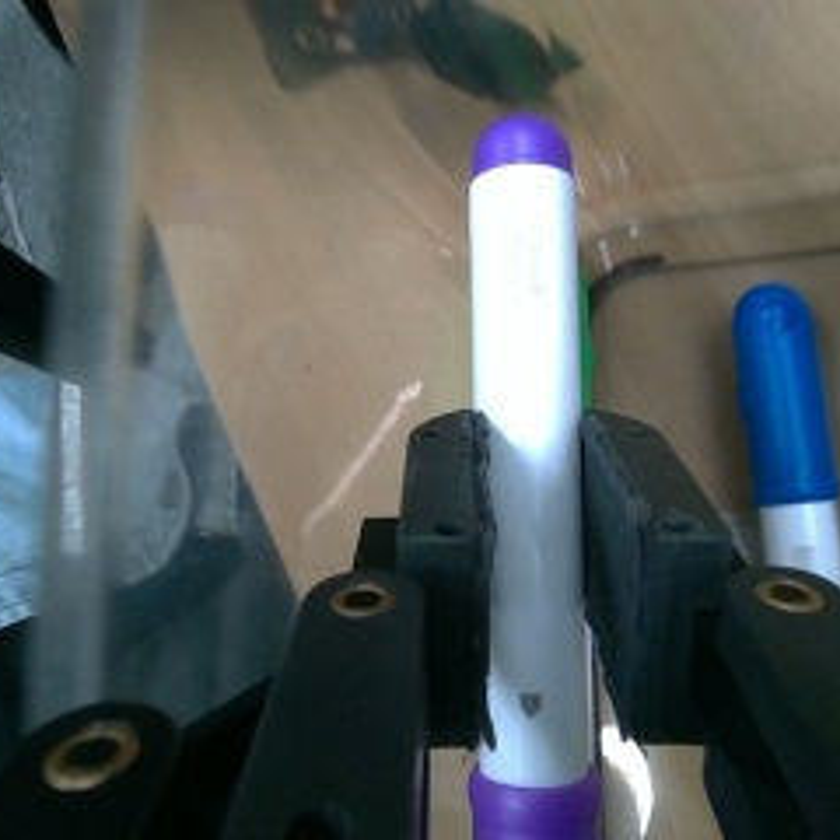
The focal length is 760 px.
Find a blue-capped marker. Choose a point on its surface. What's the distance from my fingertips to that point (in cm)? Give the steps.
Where the fingertips would meet: at (524, 464), depth ≈ 11.2 cm
Blue-capped marker: at (782, 400), depth ≈ 15.7 cm
Ahead = object depth - fingertip depth = 15.7 - 11.2 = 4.5 cm
Right of the fingertips ≈ 5.7 cm
Down from the fingertips ≈ -1.1 cm
Total distance = √(ahead² + right² + down²) = √(4.5² + 5.7² + (-1.1)²) = 7.3 cm
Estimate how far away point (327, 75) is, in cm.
22.9
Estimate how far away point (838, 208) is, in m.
0.177
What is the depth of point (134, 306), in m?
0.246
